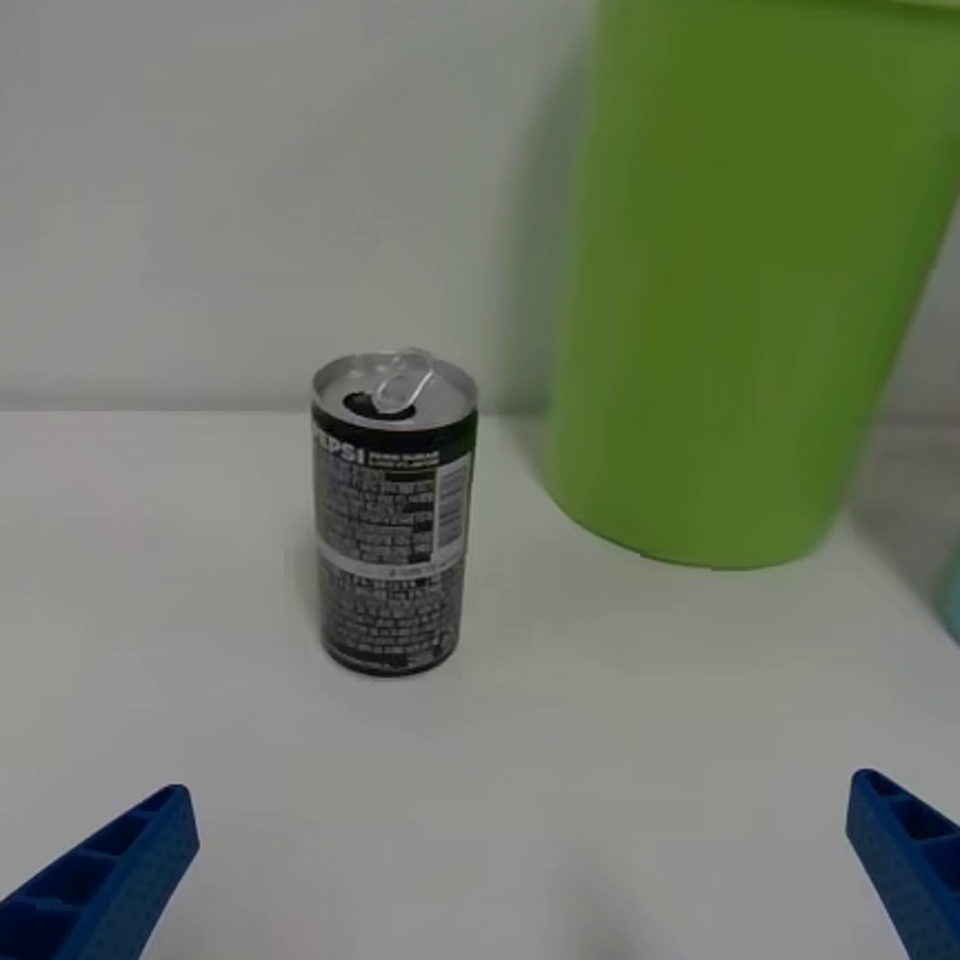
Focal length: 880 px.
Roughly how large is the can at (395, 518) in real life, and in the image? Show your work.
Physical size ≈ 11.1 cm
Edge pixels: (395, 352), (395, 674)
Size in pixels = 674 − 352 = 322 px
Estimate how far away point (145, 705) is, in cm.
29.0
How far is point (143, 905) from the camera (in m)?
0.127
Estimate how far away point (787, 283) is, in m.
0.318
